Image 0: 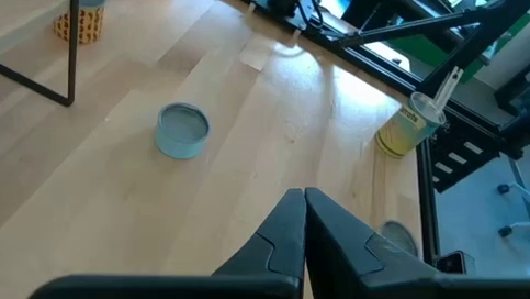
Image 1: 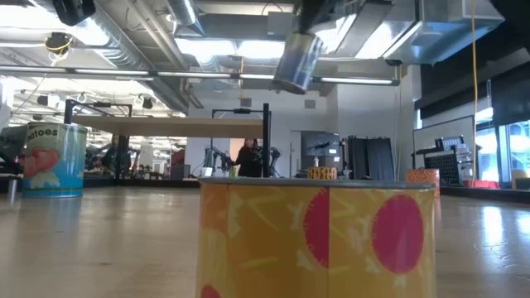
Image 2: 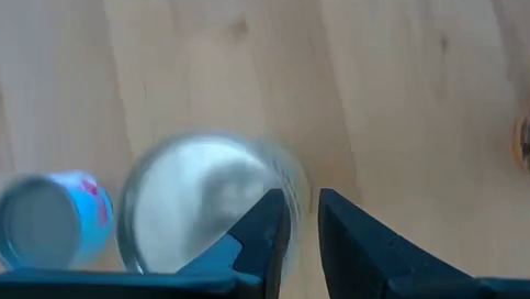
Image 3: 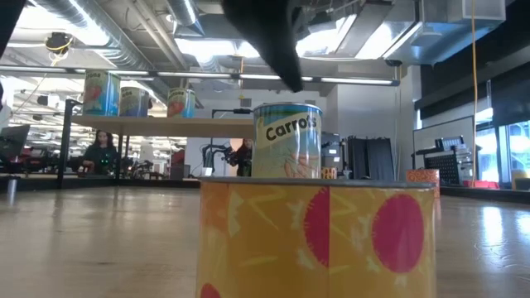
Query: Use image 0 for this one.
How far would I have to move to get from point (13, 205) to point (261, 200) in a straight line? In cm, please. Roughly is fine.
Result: 26cm or so.
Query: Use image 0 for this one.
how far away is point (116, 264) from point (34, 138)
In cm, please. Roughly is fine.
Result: Just about 16cm.
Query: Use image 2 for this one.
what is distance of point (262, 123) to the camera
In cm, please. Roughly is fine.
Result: The camera is 22cm from point (262, 123).
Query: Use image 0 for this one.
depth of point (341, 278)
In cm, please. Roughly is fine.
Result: About 7cm.
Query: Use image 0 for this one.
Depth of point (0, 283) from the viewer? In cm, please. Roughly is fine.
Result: Roughly 29cm from the viewpoint.
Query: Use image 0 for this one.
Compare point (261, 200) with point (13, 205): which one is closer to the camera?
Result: The closer one is point (13, 205).
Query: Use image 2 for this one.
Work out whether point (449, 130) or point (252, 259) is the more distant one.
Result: I think point (449, 130).
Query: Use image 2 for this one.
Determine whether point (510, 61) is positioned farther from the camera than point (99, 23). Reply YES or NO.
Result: NO.
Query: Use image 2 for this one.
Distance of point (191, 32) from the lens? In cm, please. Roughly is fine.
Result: 23cm from the camera.
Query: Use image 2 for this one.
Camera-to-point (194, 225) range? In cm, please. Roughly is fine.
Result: Maybe 13cm.
